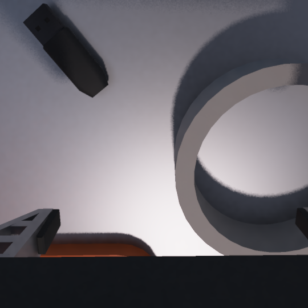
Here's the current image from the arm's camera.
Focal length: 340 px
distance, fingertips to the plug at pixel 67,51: 83 mm.
